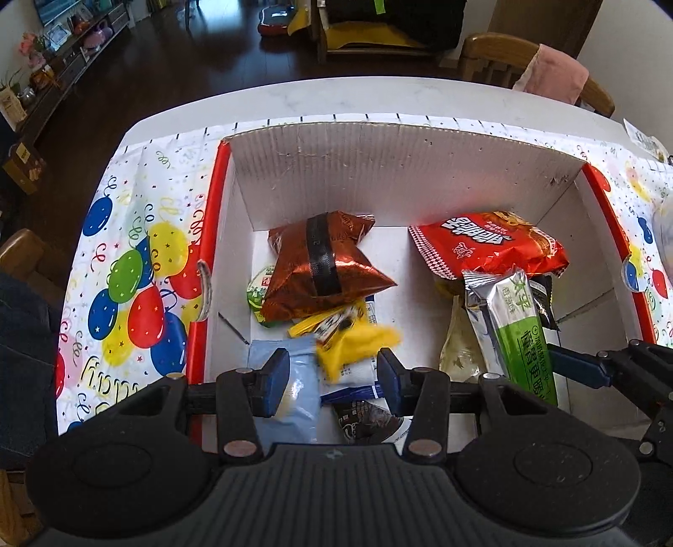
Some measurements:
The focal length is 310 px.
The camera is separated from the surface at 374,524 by 4.0 cm.
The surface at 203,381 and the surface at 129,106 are 222.4 cm apart.
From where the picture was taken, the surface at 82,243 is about 26.1 cm away.
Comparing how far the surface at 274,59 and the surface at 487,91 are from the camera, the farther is the surface at 274,59.
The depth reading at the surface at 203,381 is 12.3 cm.
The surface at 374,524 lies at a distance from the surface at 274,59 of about 221.0 cm.
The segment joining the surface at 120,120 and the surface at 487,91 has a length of 202.7 cm.
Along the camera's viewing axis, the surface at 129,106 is 150.7 cm out.
